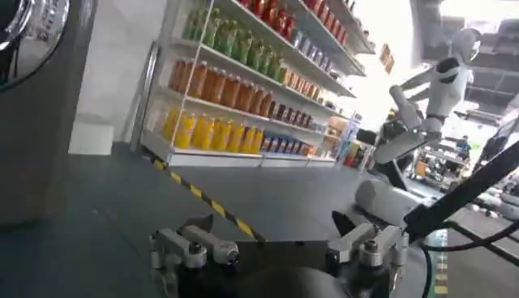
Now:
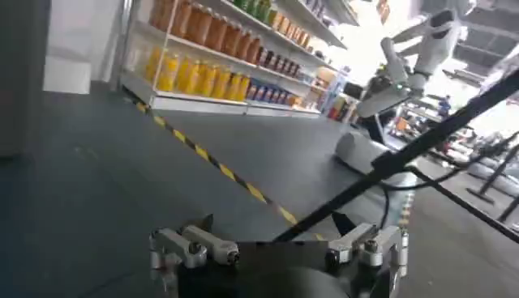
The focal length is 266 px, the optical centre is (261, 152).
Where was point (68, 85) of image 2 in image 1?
[91, 147]
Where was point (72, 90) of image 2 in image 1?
[95, 152]
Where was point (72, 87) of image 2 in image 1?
[95, 148]
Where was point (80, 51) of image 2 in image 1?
[105, 115]
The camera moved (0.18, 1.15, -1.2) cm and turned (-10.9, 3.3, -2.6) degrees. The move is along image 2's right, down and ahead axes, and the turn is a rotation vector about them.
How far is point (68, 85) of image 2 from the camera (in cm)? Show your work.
Same point in image 1: (91, 147)
Lens distortion: small
Without the rotation = (91, 147) rotated by (10.9, -3.3, 2.6) degrees = (65, 86)
Shift in x = 65 − 68 = -3 px, too small to triangulate
Depth ≈ 134.3 cm
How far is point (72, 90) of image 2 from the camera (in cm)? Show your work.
Same point in image 1: (95, 152)
Lens distortion: small
Without the rotation = (95, 152) rotated by (10.9, -3.3, 2.6) degrees = (70, 91)
Shift in x = 70 − 72 = -2 px, too small to triangulate
Depth ≈ 136.7 cm
